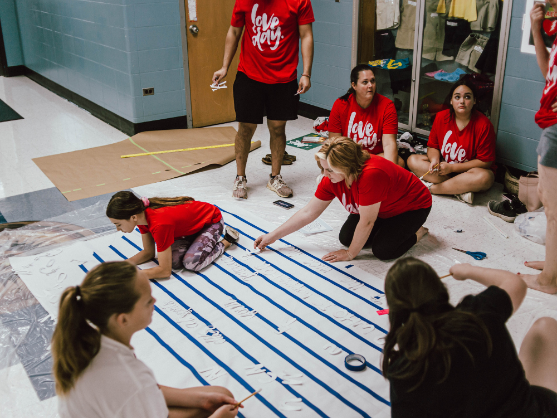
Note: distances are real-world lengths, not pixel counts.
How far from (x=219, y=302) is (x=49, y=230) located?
1285 mm

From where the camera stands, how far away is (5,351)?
2076mm

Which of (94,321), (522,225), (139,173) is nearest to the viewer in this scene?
(94,321)

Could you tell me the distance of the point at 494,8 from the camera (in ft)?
11.8

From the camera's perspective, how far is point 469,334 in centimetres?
116

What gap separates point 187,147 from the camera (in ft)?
14.8

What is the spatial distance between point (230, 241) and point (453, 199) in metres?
1.57

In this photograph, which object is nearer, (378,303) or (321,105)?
(378,303)

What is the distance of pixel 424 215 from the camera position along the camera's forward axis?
2.75 m

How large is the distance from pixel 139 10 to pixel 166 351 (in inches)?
132

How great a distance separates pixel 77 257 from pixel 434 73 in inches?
121

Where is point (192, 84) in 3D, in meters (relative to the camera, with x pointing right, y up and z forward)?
(-0.82, 1.18, 4.98)

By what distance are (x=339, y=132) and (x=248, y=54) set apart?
886 millimetres

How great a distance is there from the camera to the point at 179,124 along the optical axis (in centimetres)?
504

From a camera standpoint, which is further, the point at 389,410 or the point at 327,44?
the point at 327,44

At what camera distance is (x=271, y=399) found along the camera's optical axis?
1.83 metres

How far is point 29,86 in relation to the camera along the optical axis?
6.82 metres

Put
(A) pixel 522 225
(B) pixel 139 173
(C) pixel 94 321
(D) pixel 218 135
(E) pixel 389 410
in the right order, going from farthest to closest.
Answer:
(D) pixel 218 135 > (B) pixel 139 173 > (A) pixel 522 225 > (E) pixel 389 410 > (C) pixel 94 321

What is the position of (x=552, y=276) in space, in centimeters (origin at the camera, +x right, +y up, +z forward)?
(124, -31, 236)

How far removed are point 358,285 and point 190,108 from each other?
10.2 feet

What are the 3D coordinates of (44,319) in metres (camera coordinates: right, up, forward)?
(-1.01, -0.48, 2.26)

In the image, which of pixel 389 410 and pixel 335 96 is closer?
pixel 389 410

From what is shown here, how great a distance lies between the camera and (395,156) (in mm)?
3580
